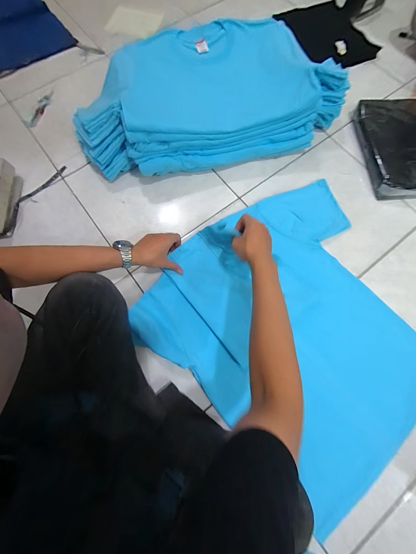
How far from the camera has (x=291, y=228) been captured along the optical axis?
2.062 feet

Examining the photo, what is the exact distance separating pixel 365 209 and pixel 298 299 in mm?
361

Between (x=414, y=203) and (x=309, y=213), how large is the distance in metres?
0.35

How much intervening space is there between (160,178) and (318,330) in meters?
0.63

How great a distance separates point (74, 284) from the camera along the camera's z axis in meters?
0.40

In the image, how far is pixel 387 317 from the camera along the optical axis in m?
0.54

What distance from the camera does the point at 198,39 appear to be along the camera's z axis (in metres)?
0.62

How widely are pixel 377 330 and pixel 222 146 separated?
634mm

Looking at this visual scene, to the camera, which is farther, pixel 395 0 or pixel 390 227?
pixel 395 0

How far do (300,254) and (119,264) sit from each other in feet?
1.53

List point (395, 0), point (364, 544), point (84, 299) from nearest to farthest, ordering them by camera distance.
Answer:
point (84, 299) → point (364, 544) → point (395, 0)

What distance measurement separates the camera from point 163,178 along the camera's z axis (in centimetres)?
67.8

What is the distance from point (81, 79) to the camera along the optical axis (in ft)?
2.52

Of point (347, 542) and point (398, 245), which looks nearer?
point (347, 542)

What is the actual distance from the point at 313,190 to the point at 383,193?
0.20 meters

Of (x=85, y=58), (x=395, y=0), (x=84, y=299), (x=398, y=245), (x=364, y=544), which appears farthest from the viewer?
(x=395, y=0)

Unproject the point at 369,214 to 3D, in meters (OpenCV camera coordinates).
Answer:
(0.478, -0.186, 0.641)

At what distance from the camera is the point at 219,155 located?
25.46 inches

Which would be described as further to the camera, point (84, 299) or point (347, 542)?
point (347, 542)

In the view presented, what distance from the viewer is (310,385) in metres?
0.52

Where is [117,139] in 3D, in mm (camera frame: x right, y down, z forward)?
(-244, -372, 586)

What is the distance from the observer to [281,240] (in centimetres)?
61.3

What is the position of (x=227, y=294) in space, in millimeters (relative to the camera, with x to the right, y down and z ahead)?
(50, 45, 563)
